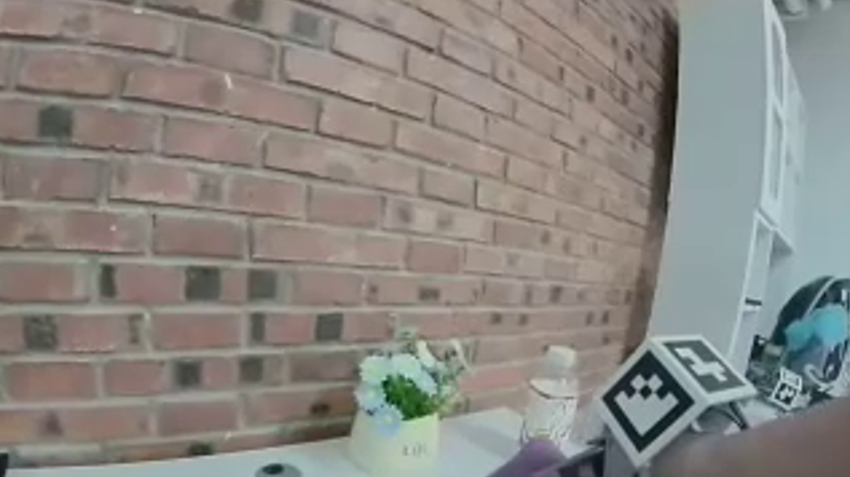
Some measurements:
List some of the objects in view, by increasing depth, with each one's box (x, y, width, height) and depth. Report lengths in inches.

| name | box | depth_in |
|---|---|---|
| potted flower plant | [349, 335, 118, 142] | 18.9 |
| clear plastic bottle | [523, 346, 56, 99] | 21.4 |

